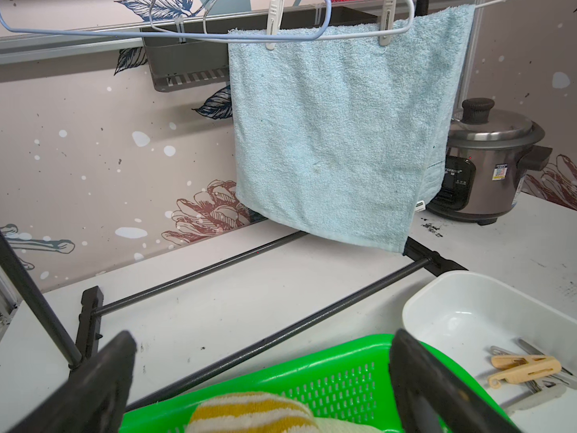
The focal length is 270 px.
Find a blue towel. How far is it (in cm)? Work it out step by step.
Position in the image: (342, 108)
Edges: (235, 138), (448, 127)
Span in the image = √((448 − 235)² + (138 − 127)²) = 213 px
Physical span ≈ 30.2 cm
Distance = focal length × physical span / span in the image = 270 × 30.2 / 213 = 38.3 cm
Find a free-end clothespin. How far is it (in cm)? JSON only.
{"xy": [532, 369], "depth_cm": 29.8}
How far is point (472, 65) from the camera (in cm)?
73.3
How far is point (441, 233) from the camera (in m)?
0.552
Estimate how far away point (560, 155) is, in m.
0.600
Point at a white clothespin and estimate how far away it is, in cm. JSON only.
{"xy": [276, 3], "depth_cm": 33.9}
